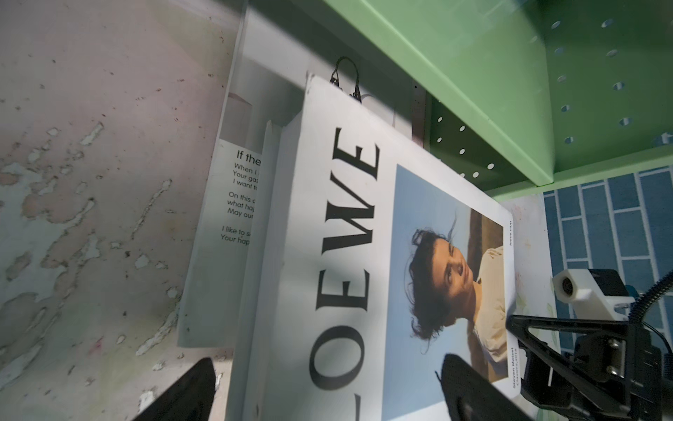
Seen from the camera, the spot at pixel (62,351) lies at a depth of 127 mm.
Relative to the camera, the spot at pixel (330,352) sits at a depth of 102 mm.
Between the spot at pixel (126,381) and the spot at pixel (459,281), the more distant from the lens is the spot at pixel (459,281).
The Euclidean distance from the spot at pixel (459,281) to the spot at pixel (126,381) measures 226 mm.
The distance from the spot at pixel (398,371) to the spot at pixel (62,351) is 183 mm.
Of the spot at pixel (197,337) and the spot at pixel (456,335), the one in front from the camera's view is the spot at pixel (197,337).
